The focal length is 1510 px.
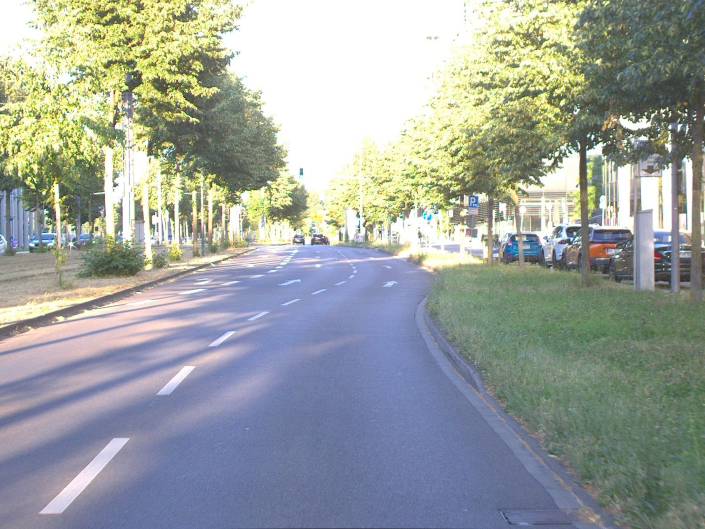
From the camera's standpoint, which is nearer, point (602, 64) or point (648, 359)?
point (648, 359)

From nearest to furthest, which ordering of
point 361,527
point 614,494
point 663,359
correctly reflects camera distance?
point 361,527, point 614,494, point 663,359

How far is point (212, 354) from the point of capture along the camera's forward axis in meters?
18.9

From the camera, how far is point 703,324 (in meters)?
19.8

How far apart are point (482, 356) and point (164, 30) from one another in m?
25.5

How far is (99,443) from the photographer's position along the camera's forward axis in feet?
36.2

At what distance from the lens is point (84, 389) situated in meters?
14.7

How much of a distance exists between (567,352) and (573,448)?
615 centimetres

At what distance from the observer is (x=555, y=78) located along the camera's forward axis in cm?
3154

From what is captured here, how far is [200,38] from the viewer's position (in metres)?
40.4

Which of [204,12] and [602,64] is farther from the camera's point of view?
[204,12]

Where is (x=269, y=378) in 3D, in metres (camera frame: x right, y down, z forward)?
(-0.88, 1.19, 15.91)

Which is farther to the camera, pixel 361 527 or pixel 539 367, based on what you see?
pixel 539 367

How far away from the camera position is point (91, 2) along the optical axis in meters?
41.2

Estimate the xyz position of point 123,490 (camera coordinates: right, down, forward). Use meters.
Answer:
(-1.39, 1.36, 9.11)

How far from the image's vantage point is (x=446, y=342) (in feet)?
68.7

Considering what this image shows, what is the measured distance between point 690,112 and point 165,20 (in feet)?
64.5

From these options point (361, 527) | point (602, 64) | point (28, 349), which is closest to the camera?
point (361, 527)

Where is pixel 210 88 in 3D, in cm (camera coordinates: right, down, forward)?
(-395, -488, 4207)

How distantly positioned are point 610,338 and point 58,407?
788 centimetres

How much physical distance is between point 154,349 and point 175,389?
15.9ft

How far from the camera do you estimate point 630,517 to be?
27.1ft

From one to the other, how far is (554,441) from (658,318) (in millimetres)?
10925
